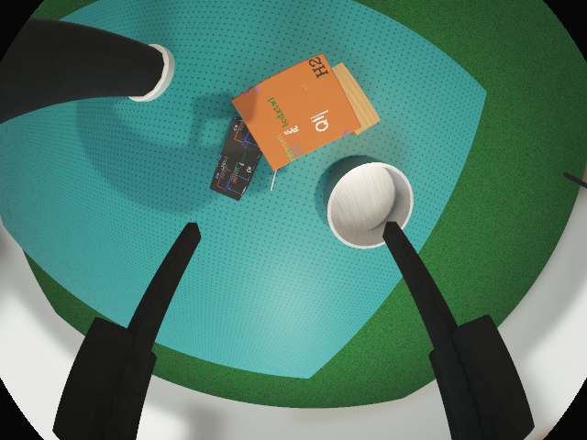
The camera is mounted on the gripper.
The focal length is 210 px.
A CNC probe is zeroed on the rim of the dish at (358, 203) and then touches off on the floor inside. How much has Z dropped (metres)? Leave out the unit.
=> 0.039
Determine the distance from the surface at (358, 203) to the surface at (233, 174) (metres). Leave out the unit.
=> 0.180
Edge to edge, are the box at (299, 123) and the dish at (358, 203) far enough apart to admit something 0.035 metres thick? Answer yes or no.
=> Yes
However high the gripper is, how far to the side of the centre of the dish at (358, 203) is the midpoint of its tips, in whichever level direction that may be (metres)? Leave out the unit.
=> 0.117
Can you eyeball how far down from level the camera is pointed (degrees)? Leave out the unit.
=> 64
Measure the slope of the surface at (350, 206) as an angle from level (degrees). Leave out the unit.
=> 0
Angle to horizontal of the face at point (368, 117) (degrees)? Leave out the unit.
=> 0
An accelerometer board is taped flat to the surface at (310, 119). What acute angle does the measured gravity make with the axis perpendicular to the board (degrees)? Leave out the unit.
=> 0
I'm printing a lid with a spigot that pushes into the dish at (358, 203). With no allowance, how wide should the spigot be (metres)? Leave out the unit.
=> 0.114
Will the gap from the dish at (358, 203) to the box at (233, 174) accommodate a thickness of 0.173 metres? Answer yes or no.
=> No
